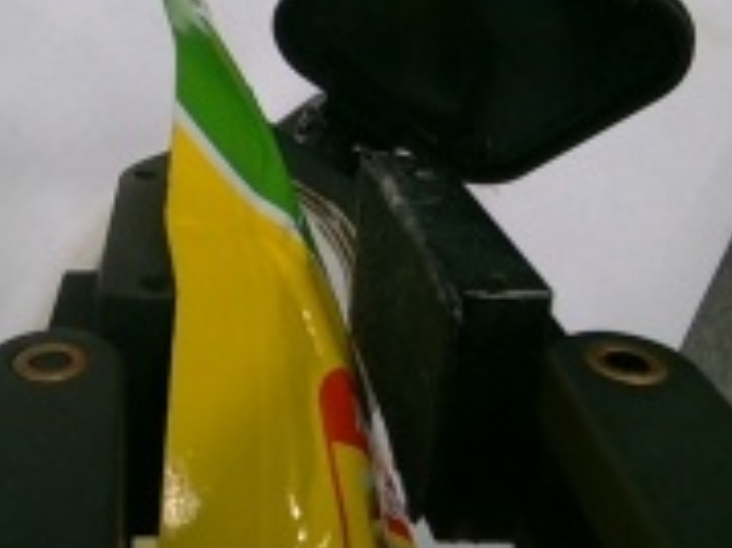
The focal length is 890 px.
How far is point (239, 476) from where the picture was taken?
8.7 cm

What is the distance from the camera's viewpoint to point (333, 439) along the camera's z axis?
0.302ft

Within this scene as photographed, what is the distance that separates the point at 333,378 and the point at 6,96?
0.704 ft

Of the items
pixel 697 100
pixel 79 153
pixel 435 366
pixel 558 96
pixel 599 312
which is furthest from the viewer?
pixel 697 100

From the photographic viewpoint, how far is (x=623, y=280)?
38.5 cm

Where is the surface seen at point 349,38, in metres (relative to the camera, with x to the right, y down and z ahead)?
(-0.004, -0.054, 0.204)

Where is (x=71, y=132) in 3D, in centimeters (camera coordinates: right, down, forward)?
(-9.6, -4.6, 27.7)

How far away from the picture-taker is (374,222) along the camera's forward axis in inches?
4.22

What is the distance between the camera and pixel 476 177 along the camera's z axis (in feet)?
0.755

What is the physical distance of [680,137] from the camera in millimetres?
418

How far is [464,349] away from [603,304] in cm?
30.6

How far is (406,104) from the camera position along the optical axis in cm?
21.6

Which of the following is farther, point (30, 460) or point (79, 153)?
point (79, 153)

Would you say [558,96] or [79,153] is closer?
[558,96]

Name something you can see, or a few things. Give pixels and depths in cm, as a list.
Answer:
- bag (247,500): 8.6 cm

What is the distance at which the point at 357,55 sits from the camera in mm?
207

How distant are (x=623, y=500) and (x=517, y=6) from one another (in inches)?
5.49
